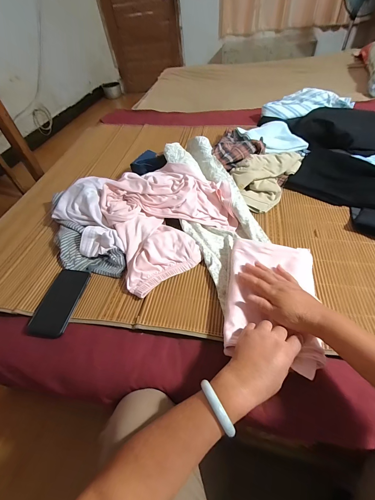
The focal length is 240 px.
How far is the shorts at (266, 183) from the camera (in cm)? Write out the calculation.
Opposite edges: (230, 171), (297, 171)
True size ≈ 21.3 cm
Size in pixels = 297 − 230 = 67 px
Distance from the camera = focal length × true size ÷ size in pixels = 240 × 21.3 ÷ 67 = 76.3 cm
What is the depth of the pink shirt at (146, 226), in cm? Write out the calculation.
Opposite edges: (108, 226), (228, 187)
True size ≈ 34.6 cm
Size in pixels = √((228 − 108)² + (226 − 187)²) = 126 px
Distance from the camera = focal length × true size ÷ size in pixels = 240 × 34.6 ÷ 126 = 65.9 cm
